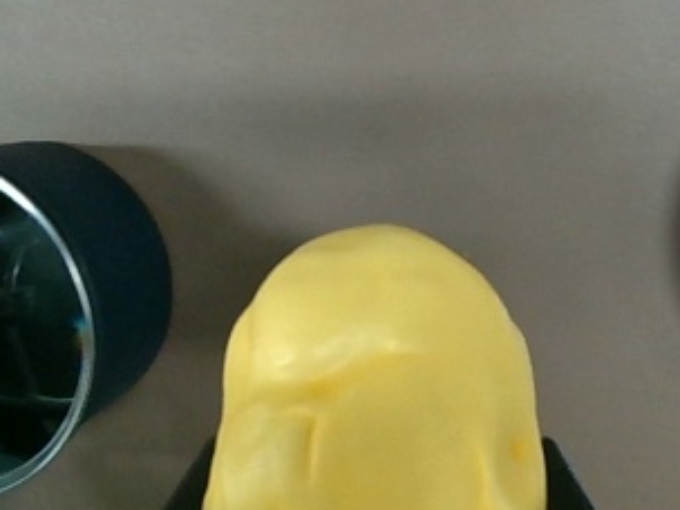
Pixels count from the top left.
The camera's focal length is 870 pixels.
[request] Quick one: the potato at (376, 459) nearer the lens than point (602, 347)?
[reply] Yes.
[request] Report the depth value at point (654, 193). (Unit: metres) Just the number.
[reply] 0.407
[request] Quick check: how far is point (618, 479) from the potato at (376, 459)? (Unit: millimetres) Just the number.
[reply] 357
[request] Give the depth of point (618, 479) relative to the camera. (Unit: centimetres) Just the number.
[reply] 44.3
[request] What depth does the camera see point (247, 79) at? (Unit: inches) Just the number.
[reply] 18.0
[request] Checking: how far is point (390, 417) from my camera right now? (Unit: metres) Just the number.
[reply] 0.126
